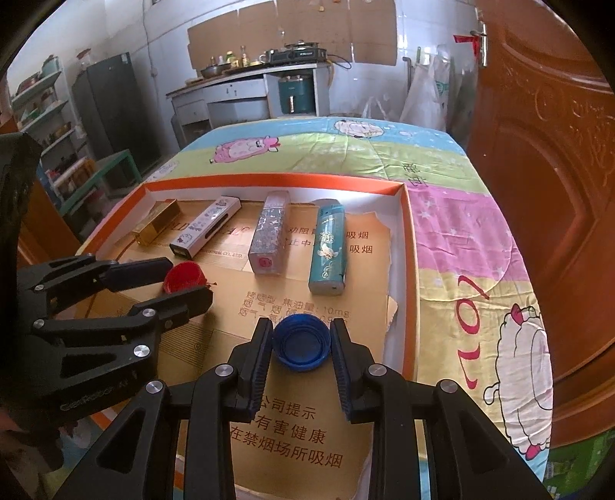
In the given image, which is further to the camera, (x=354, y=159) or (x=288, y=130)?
(x=288, y=130)

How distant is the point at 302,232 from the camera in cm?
18.8

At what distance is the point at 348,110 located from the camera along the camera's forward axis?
157.7 centimetres

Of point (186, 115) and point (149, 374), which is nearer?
point (149, 374)

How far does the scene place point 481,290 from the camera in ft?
0.46

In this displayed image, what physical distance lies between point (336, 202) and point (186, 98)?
1.90 m

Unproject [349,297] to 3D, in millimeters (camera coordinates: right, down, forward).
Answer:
(29, 21, 145)

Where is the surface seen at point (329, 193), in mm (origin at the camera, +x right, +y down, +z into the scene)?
(22, -60, 197)

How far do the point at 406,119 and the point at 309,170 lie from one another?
1.19 m

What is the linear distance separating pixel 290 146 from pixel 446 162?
232 millimetres

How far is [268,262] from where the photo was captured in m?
0.16

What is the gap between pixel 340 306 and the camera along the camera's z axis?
142 mm

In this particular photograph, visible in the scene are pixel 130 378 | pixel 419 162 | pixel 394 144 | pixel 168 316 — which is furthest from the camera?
pixel 394 144

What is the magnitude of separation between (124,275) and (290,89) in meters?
1.64

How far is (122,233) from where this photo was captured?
0.722 feet

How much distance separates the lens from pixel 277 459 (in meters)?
0.09

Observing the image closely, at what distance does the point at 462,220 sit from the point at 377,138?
0.698ft

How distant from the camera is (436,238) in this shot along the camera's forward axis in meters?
0.18

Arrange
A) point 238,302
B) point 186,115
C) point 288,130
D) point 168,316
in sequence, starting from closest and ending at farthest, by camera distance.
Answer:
point 168,316, point 238,302, point 288,130, point 186,115

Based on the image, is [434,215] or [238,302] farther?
[434,215]

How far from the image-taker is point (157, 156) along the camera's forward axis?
2192 mm

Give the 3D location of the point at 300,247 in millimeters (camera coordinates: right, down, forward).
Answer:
(-2, -12, 177)

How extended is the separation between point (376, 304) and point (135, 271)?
16.4 centimetres
